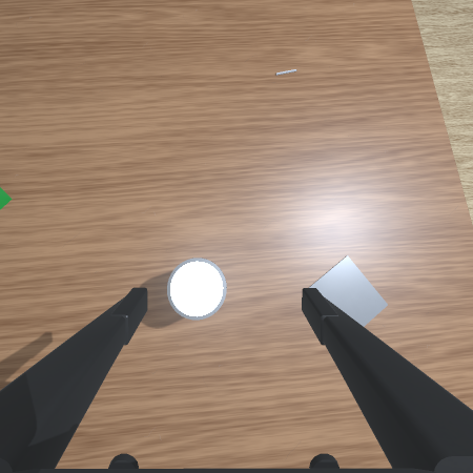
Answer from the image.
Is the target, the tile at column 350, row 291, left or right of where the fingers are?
right
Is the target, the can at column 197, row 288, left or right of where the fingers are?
left
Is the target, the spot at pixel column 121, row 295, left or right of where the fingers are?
left
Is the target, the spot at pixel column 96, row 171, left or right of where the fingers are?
left
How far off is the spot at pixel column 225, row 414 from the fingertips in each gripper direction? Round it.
right: 0cm, down: 26cm, forward: 25cm
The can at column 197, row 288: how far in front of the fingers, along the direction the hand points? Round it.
about 19cm
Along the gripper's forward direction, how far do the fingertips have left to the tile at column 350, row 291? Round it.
about 30cm
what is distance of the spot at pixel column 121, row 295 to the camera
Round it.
about 46cm
